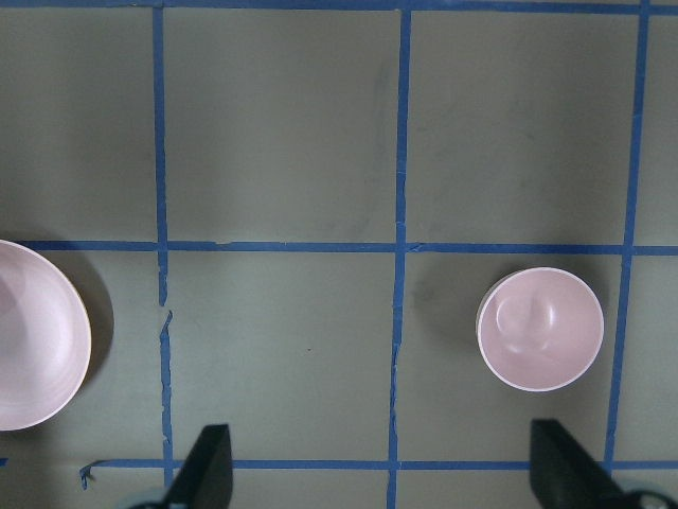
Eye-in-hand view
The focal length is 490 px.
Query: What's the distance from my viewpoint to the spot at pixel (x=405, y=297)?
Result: 51.2 centimetres.
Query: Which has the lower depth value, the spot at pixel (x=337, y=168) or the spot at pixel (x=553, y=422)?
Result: The spot at pixel (x=553, y=422).
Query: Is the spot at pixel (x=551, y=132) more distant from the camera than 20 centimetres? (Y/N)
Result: Y.
